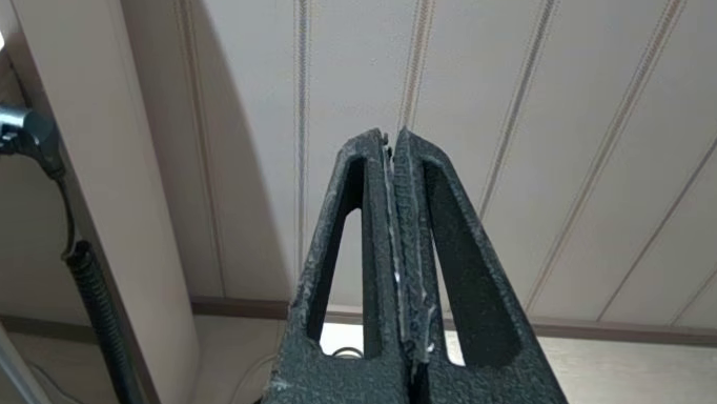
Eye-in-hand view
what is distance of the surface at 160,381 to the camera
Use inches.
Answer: Roughly 35.6 inches
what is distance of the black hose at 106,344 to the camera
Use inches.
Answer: Roughly 27.6 inches
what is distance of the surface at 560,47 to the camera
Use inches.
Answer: Roughly 29.1 inches
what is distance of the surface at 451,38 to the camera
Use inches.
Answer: Roughly 28.9 inches
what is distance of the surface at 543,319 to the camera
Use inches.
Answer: Roughly 46.6 inches
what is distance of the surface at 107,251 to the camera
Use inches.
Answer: Roughly 25.9 inches
